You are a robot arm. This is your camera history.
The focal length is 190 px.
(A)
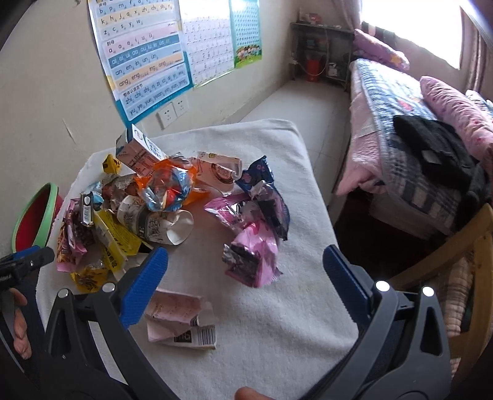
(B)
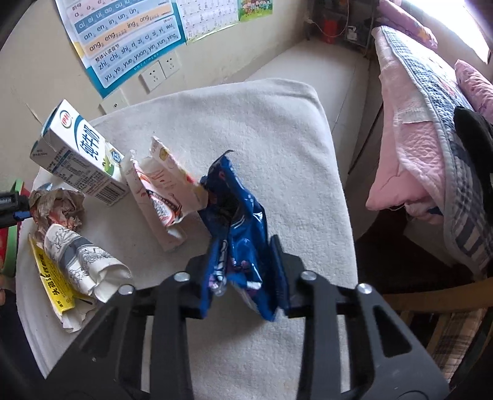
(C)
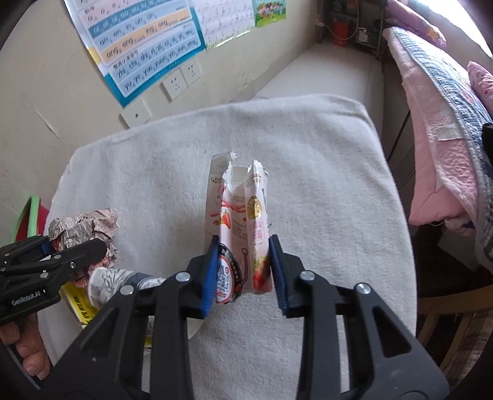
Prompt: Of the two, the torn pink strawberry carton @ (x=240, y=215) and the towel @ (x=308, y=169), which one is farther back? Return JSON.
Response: {"answer": "towel"}

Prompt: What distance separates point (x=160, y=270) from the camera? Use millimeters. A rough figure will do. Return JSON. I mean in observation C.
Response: {"answer_mm": 148}

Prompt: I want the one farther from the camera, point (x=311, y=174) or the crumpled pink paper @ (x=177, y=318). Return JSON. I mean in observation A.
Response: {"answer": "point (x=311, y=174)"}

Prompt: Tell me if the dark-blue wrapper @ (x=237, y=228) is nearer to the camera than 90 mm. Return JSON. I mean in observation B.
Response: {"answer": false}

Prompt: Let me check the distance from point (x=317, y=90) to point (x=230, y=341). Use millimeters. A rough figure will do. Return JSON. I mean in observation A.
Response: {"answer_mm": 2072}

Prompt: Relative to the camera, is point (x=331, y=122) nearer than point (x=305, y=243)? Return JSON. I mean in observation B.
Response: {"answer": false}

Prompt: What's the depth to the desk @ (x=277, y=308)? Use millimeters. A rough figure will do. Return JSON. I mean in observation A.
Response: {"answer_mm": 171}

